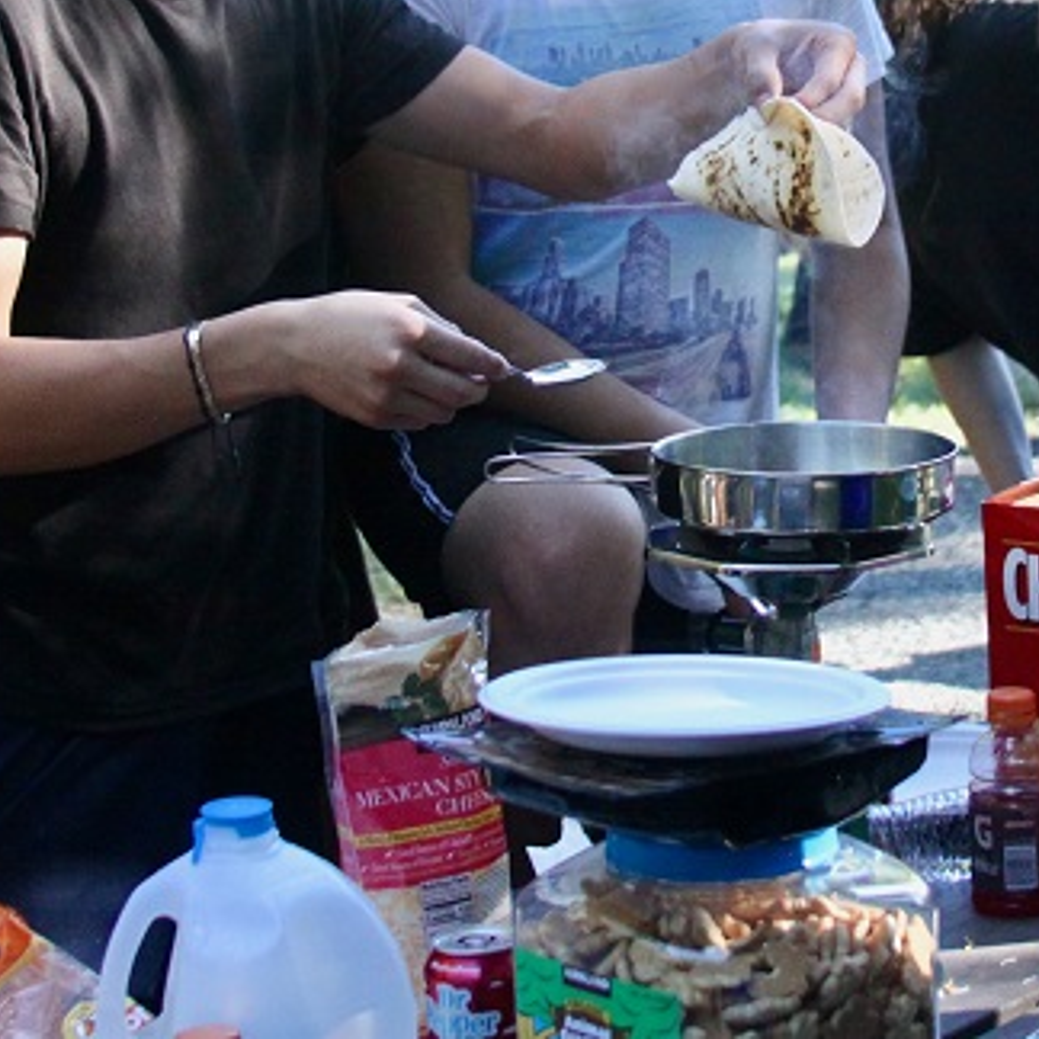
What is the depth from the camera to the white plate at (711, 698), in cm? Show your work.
Edges: (479, 704), (893, 704)
Actual span across the line of sight ≈ 30.1 cm
Span in pixels = 893 - 479 = 414 px
Focal length ≈ 2490 px
Depth = focal length · actual span / span in pixels = 2490 · 30.1 / 414 = 181.0 cm
